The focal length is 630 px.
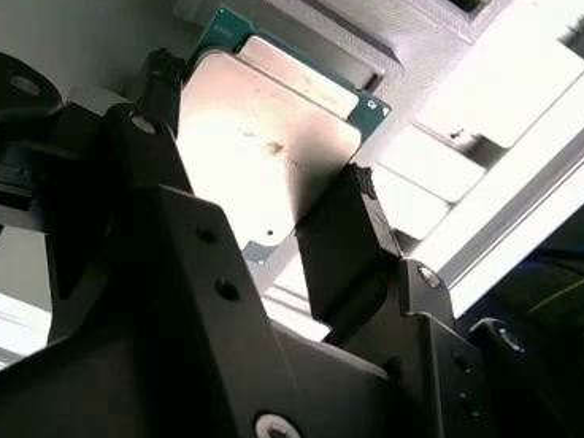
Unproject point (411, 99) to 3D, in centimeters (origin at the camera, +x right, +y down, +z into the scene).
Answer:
(3.2, -3.3, 18.1)

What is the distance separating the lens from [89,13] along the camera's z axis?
15.8cm

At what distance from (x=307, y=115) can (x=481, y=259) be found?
0.108 meters

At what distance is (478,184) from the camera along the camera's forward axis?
211 mm

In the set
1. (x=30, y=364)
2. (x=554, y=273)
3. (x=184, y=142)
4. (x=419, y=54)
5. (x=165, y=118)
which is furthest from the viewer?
(x=554, y=273)

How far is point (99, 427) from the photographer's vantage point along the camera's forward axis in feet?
0.213

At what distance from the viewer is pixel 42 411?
62 millimetres

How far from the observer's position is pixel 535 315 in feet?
4.678

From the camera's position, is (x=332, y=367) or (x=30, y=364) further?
(x=332, y=367)

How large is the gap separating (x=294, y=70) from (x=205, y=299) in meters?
0.078

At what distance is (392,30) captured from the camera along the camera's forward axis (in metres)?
0.170

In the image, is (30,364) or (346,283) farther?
(346,283)

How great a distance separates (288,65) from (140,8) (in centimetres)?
4.6

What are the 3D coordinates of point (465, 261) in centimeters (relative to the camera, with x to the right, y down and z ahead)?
(6.0, 1.5, 22.8)

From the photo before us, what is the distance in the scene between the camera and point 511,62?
0.188 meters

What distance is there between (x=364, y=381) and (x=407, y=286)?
33 mm

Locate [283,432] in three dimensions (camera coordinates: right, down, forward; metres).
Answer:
(-0.001, 0.023, 0.068)

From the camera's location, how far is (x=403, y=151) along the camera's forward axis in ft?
0.658

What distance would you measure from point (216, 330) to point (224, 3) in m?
0.099

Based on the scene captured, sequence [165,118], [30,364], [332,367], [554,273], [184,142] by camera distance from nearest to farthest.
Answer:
[30,364], [332,367], [165,118], [184,142], [554,273]

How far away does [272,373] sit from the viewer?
0.244 feet

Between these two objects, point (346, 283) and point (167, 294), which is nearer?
point (167, 294)

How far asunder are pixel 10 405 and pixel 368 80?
12.7 centimetres
